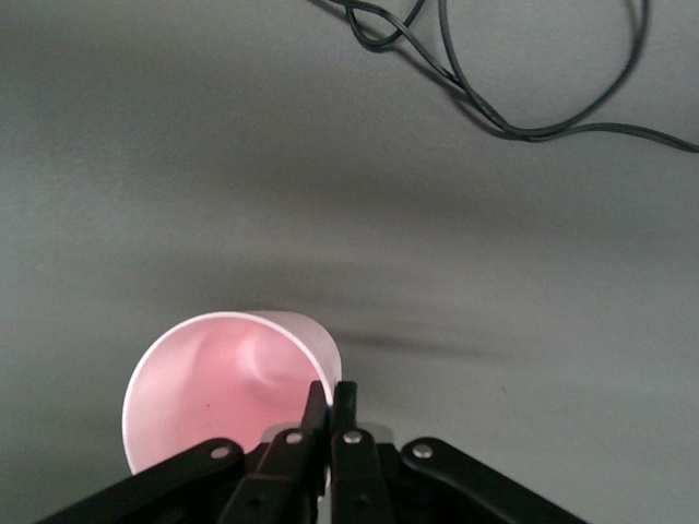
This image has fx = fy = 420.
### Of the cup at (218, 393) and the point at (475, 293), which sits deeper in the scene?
the point at (475, 293)

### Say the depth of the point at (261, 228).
27.8 cm

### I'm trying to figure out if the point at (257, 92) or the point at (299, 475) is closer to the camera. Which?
the point at (299, 475)

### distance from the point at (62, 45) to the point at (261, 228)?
17.5 cm

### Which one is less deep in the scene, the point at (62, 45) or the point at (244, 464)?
the point at (244, 464)

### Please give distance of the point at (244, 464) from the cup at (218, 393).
8.5 cm

